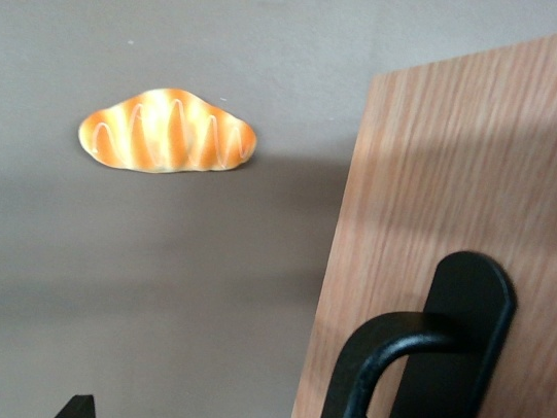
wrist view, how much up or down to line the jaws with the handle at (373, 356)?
0.031 m up

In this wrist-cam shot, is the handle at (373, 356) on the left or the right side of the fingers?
right

